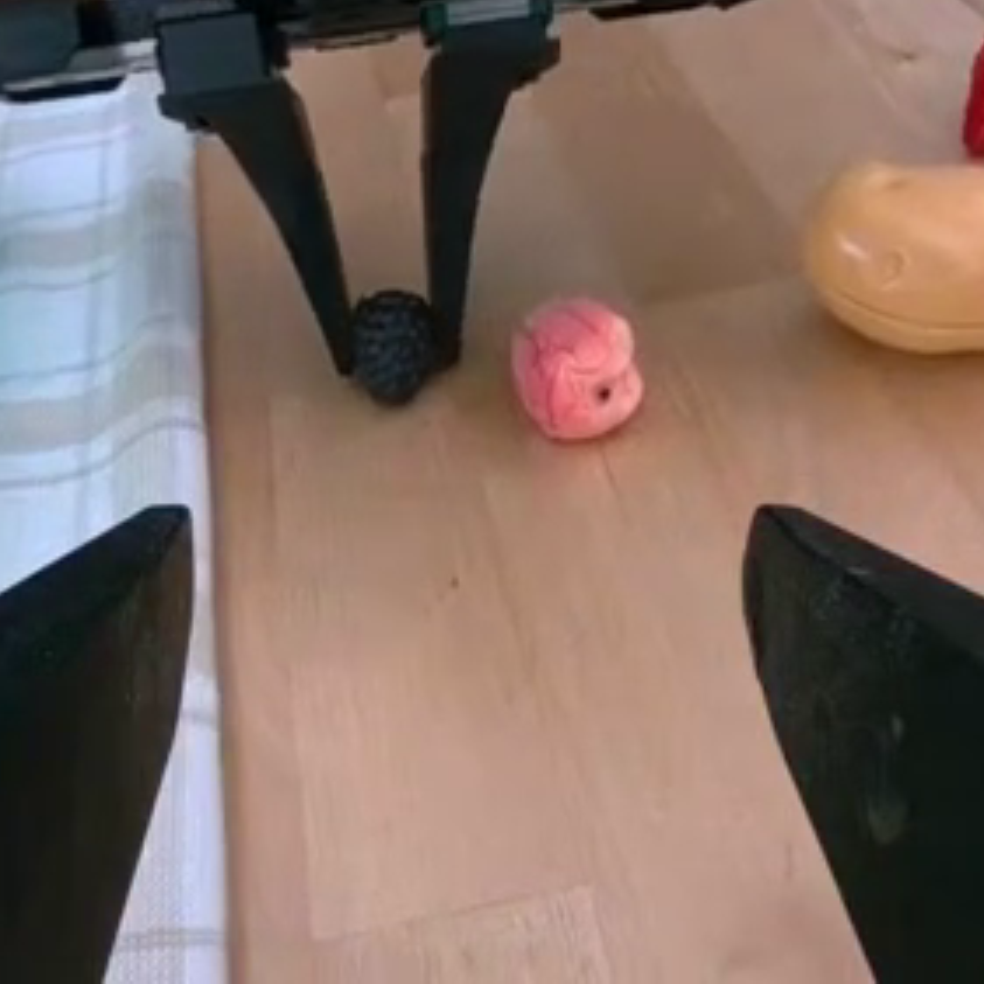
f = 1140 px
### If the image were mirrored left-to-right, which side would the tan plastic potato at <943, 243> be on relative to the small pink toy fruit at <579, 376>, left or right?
left

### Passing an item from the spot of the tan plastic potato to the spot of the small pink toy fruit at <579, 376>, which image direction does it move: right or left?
left

